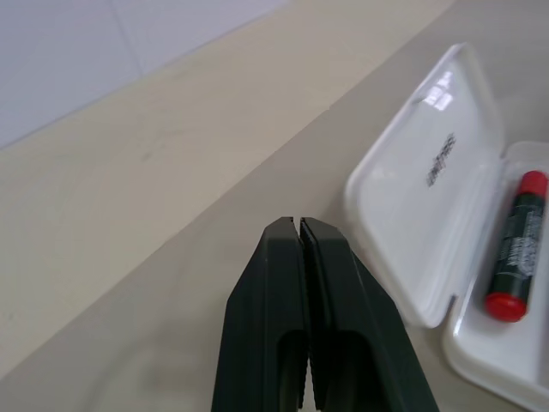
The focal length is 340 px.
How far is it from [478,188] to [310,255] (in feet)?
0.655

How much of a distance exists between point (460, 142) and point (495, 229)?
60 millimetres

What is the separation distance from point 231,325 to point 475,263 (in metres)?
0.178

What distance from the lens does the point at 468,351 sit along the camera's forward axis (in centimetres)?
15.5

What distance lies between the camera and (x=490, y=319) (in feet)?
0.558

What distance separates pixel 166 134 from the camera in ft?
1.251

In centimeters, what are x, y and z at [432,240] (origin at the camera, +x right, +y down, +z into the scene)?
(8.6, 1.8, 18.1)

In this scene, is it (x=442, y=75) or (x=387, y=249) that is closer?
(x=387, y=249)

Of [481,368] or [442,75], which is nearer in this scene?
[481,368]

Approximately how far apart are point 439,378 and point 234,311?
0.449 feet

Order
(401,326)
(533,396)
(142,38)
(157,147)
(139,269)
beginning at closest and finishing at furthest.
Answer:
1. (401,326)
2. (533,396)
3. (139,269)
4. (157,147)
5. (142,38)

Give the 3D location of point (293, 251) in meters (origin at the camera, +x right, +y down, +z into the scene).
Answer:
(0.004, 0.009, 0.073)

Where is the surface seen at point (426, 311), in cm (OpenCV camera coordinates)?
(7.5, 5.0, 16.3)

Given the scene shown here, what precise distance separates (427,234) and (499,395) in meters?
0.077

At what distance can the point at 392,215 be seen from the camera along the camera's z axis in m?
0.159

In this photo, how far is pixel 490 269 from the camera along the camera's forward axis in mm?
189

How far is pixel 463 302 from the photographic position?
0.175 meters

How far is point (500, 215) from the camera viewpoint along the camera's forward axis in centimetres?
21.7

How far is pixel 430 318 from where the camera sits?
0.162m

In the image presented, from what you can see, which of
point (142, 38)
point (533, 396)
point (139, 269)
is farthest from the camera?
point (142, 38)

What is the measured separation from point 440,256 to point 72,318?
0.752 feet

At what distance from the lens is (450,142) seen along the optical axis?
0.690 feet

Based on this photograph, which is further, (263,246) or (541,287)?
(541,287)
